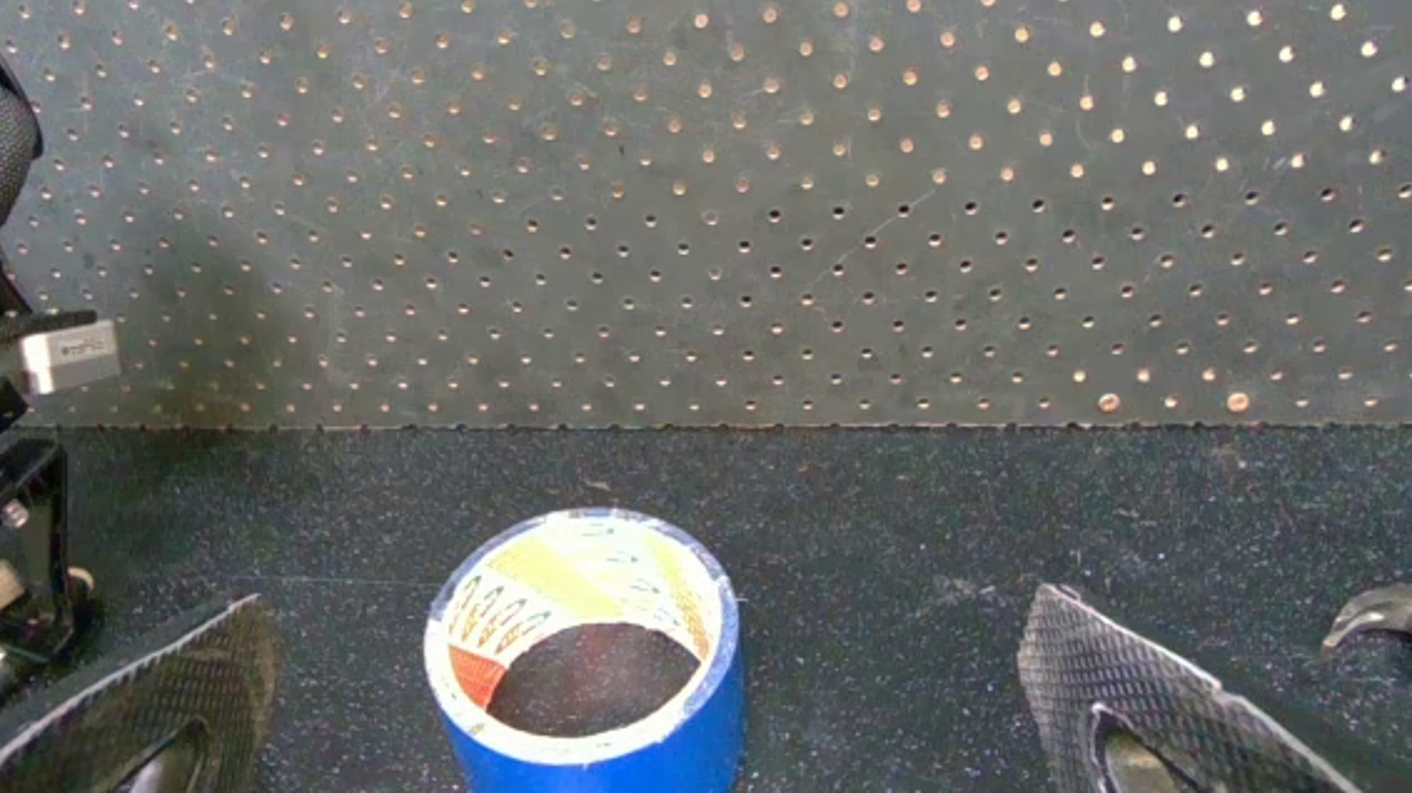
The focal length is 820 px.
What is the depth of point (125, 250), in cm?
38.7
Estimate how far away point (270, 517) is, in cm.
36.3
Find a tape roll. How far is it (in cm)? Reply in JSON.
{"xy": [585, 569], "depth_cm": 27.6}
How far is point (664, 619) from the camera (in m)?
0.280
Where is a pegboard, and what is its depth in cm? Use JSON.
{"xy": [916, 160], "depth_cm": 32.2}
